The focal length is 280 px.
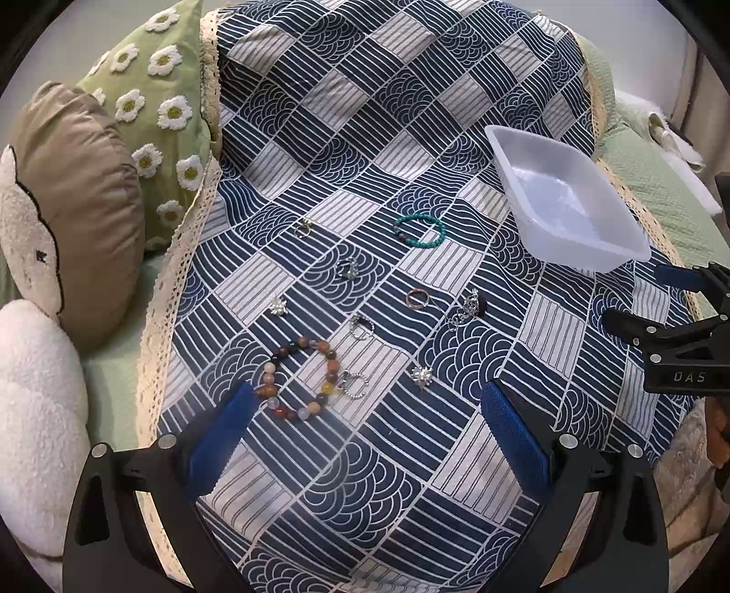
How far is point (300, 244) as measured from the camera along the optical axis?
0.320m

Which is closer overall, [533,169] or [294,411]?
[294,411]

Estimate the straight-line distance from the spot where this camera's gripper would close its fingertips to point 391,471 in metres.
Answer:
0.111

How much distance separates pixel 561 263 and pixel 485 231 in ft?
0.345

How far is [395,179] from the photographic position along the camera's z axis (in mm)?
386

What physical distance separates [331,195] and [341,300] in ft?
0.591

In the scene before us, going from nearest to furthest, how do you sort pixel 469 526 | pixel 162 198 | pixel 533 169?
pixel 469 526, pixel 162 198, pixel 533 169

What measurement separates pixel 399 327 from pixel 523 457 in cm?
18.7

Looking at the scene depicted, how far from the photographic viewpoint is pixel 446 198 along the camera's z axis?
35.5cm

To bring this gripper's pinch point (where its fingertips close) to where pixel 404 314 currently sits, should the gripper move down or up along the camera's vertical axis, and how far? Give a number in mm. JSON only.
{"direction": "up", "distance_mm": 24}

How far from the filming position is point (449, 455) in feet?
0.622

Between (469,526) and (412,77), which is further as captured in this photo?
(412,77)

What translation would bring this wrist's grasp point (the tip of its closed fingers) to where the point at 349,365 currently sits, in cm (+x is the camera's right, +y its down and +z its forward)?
(-1.2, 1.8, 10.6)

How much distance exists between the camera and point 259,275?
29.6 cm

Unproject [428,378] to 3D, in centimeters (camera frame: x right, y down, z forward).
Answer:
(5.2, 6.1, 21.7)

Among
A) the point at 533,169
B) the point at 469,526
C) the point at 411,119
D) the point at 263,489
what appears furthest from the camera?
the point at 533,169

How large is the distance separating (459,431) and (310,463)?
120 mm

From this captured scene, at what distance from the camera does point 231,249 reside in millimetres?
329

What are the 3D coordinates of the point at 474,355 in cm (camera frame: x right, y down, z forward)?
(9.8, 4.6, 23.3)

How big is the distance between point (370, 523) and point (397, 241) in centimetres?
28.2

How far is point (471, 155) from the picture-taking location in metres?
0.397

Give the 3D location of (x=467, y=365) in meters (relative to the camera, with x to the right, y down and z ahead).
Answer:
(0.090, 0.054, 0.229)

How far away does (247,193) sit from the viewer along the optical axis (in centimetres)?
36.9

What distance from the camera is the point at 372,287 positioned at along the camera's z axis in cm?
28.1

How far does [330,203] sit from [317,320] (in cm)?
18.1

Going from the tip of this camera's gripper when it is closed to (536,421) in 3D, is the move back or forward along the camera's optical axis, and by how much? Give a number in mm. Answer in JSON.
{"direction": "back", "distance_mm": 55}

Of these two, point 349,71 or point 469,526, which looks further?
point 349,71
